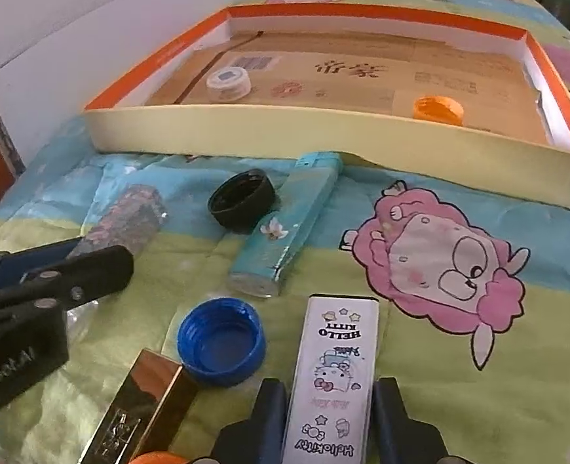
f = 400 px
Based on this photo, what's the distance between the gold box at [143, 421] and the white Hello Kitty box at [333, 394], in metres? Somewhere around 0.058 metres.
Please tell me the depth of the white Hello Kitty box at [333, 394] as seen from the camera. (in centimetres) About 10.9 centimetres from the camera.
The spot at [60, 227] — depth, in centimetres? Around 20.2 centimetres.
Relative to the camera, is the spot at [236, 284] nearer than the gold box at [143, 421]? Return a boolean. false
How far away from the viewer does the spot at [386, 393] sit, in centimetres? 10.0 centimetres from the camera.
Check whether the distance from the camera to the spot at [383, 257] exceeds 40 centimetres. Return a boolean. false
